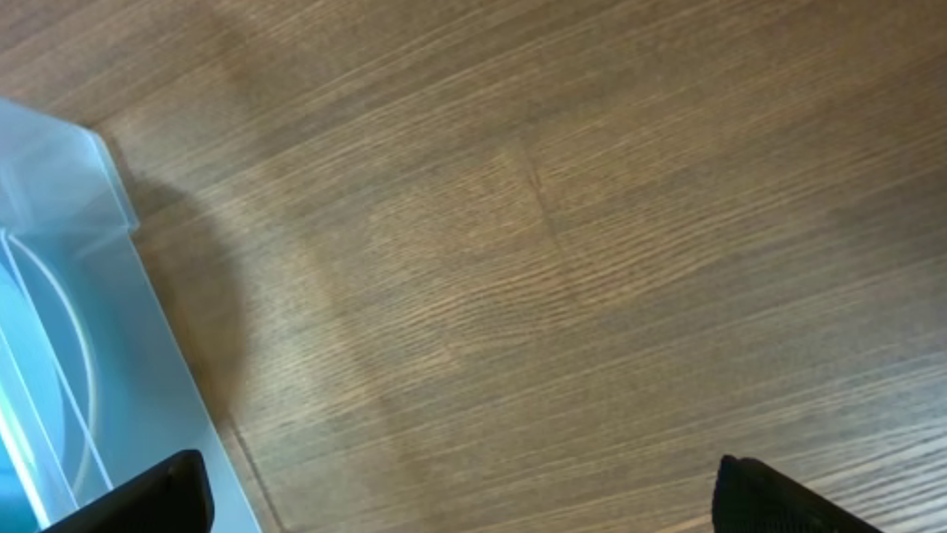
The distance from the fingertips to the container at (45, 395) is 22.6 cm.
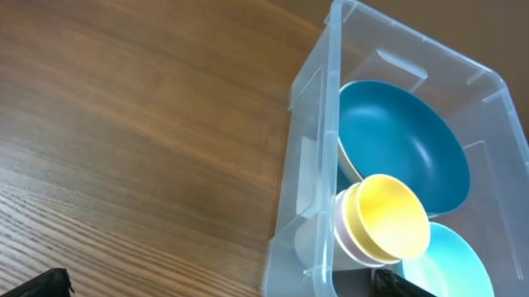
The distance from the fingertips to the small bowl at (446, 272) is 39.5 cm.
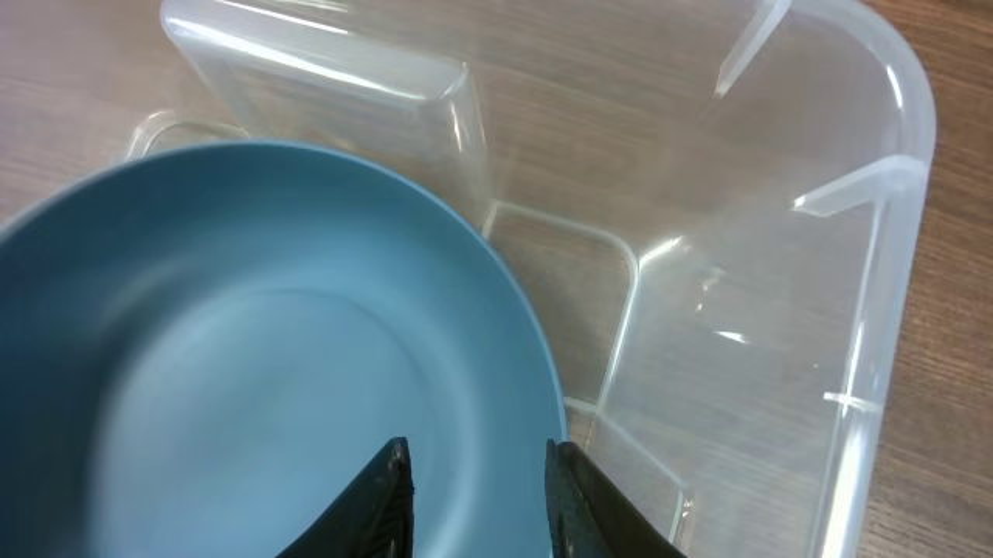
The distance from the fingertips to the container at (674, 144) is 19.2 cm.
